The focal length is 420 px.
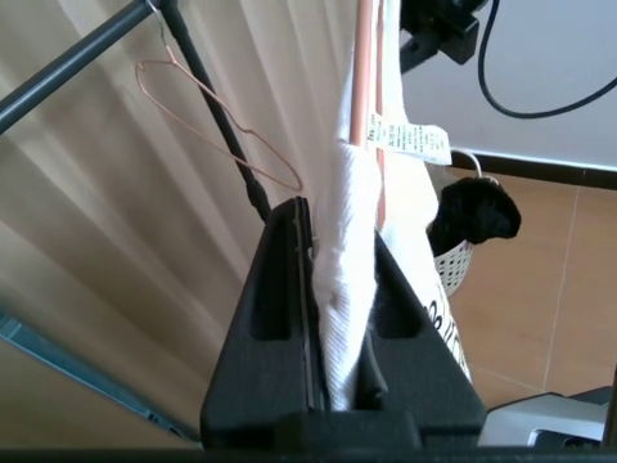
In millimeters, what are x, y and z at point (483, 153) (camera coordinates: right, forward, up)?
(638, 1553, 285)

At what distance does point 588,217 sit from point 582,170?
0.158 meters

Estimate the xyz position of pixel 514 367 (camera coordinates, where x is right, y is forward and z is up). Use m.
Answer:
(0.580, 1.200, -0.383)

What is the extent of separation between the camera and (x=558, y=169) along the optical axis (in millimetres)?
1451

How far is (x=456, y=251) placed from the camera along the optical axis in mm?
1197

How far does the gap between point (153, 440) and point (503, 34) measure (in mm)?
1442

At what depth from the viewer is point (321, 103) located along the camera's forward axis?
50.27 inches

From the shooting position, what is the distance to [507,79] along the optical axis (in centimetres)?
128.7

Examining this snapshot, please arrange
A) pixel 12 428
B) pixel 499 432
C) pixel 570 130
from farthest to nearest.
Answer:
pixel 570 130, pixel 499 432, pixel 12 428

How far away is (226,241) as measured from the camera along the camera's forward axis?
3.519 ft

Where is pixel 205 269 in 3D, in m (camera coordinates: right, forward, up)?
(-0.259, 1.027, -0.094)

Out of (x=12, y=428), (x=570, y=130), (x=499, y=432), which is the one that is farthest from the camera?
(x=570, y=130)

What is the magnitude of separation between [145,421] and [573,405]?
980mm

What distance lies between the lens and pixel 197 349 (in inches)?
43.10

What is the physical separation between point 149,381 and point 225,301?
0.289 m

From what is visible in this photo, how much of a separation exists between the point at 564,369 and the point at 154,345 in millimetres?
1077

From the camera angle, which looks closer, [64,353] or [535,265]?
[64,353]

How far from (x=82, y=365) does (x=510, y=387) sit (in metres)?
1.078

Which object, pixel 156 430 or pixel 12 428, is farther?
pixel 156 430

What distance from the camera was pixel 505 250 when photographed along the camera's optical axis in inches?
56.06

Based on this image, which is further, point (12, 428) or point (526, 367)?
point (526, 367)

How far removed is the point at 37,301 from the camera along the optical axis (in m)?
0.640

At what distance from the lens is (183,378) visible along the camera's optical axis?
1072 millimetres
